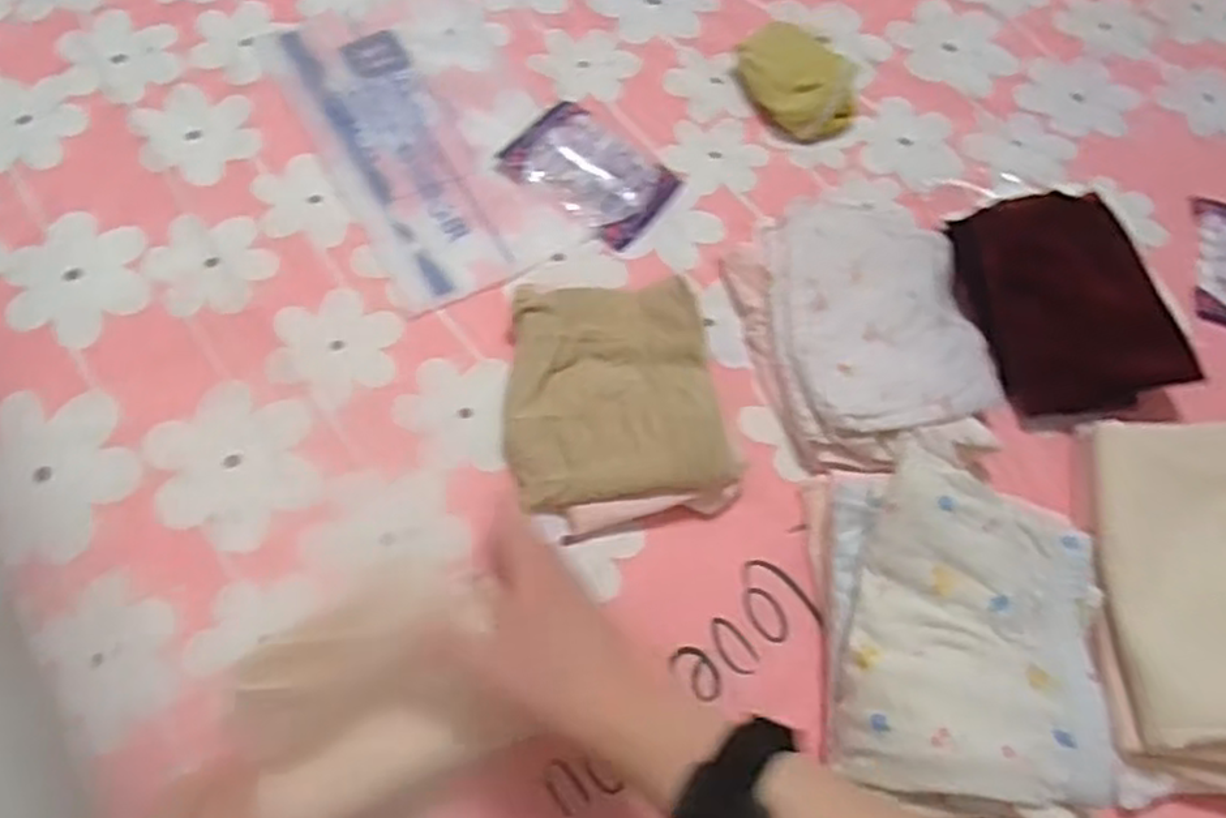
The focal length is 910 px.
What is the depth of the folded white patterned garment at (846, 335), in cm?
58.0
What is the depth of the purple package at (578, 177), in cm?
63.6
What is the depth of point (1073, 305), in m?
0.579
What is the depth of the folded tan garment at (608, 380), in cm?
54.6
